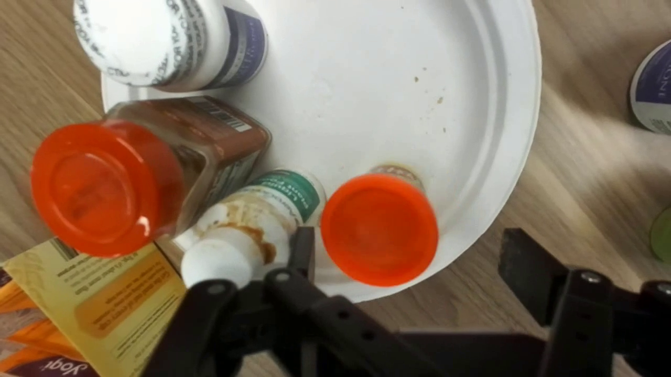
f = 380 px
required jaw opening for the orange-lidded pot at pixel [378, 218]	5 centimeters
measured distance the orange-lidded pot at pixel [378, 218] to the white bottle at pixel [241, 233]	6 centimeters
